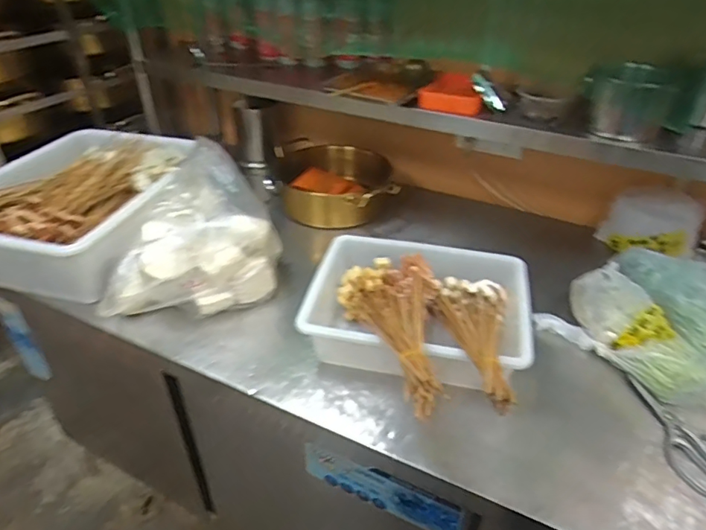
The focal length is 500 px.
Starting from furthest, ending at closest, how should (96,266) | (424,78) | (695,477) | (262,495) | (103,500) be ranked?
(103,500) > (424,78) > (262,495) > (96,266) > (695,477)

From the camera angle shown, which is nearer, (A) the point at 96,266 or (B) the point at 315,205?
(A) the point at 96,266

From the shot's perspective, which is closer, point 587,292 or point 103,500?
point 587,292

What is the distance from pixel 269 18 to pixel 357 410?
3.504 ft

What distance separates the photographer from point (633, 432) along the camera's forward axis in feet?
2.462

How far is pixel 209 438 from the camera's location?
1005mm

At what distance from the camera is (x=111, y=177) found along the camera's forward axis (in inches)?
45.18

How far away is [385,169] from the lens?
131.0 cm

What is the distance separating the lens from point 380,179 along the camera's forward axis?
1331 mm

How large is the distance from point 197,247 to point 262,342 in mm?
205

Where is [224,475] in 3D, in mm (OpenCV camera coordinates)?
(-276, 453, 1066)

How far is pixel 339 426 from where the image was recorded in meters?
0.744

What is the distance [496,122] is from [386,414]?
24.74 inches

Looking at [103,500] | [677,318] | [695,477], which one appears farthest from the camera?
[103,500]

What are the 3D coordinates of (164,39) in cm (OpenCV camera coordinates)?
(-58.1, -69.6, 153.1)

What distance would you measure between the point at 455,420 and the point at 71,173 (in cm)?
100.6

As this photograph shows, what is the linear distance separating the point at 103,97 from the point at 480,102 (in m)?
1.159

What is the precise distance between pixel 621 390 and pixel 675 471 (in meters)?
0.145

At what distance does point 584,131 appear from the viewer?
982mm

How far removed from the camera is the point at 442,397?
55.7 centimetres

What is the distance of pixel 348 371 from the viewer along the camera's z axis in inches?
32.26

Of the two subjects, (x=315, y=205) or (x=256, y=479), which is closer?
(x=256, y=479)

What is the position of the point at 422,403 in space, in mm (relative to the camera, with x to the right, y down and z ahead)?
(78, 155, 556)
